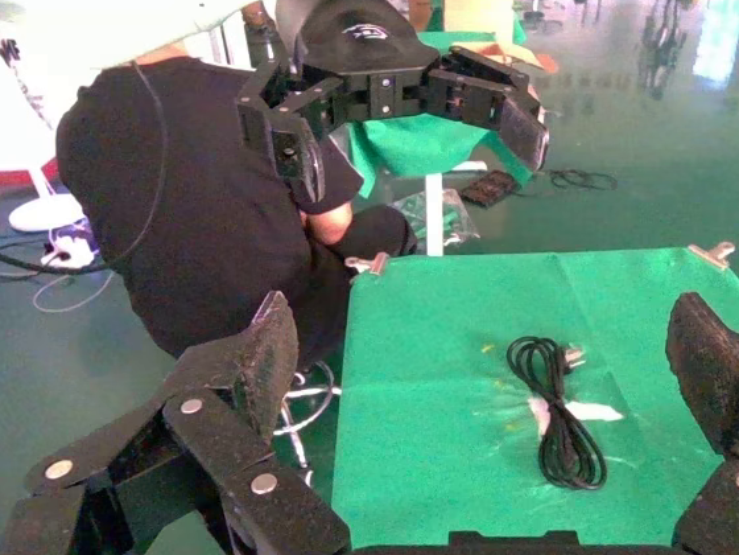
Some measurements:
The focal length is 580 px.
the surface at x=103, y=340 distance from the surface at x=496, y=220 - 1.59 m.
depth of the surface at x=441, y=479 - 0.60 m.
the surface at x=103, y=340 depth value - 2.20 m.
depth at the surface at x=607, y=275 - 0.87 m.
